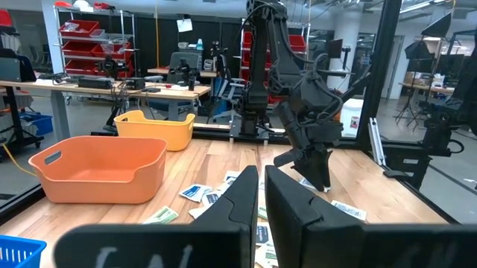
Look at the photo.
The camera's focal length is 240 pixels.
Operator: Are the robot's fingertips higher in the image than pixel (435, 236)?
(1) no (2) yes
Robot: 2
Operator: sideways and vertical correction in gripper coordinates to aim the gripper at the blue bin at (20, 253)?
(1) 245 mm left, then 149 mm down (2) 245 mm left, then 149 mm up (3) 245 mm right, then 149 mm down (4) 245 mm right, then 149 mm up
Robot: 1
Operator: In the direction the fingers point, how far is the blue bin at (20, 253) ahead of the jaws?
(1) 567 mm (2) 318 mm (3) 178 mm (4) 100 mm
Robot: 4
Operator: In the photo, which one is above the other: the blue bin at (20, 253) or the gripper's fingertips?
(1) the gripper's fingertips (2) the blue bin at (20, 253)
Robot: 1
